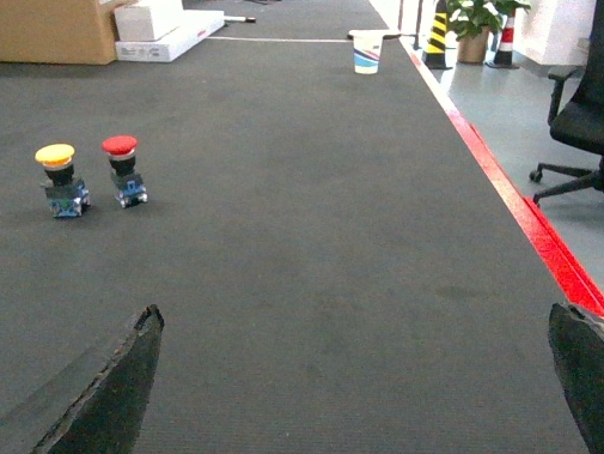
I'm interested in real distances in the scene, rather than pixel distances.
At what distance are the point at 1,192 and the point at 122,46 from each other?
0.69 m

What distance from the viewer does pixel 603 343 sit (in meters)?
0.08

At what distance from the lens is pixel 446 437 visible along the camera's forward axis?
0.32 meters

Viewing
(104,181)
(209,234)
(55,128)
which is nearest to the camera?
(209,234)

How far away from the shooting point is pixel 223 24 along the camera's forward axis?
1595mm

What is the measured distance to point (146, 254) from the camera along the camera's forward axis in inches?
19.30

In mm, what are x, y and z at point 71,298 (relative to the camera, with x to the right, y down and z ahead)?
(-207, 64, 434)

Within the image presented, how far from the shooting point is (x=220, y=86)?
1011 millimetres

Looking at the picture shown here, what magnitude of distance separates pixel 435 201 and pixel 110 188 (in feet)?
1.35

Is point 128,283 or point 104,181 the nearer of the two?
point 128,283

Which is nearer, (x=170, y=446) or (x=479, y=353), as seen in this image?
(x=170, y=446)

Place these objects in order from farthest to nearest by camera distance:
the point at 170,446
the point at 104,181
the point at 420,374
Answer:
the point at 104,181, the point at 420,374, the point at 170,446

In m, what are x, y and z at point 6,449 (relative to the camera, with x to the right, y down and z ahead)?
(-0.038, 0.029, 0.064)

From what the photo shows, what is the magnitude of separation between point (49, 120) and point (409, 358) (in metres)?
0.75

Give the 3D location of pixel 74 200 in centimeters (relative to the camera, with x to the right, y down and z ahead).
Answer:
(-25.4, -3.0, 54.0)

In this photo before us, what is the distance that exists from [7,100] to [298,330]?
0.84 meters

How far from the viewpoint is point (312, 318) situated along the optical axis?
1.361ft

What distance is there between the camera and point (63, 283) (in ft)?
1.48

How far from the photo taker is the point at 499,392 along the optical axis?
0.35m

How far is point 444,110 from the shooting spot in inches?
35.40

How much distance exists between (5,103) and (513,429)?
38.83 inches

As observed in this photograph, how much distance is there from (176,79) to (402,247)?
0.75 metres

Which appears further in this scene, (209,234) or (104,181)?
(104,181)
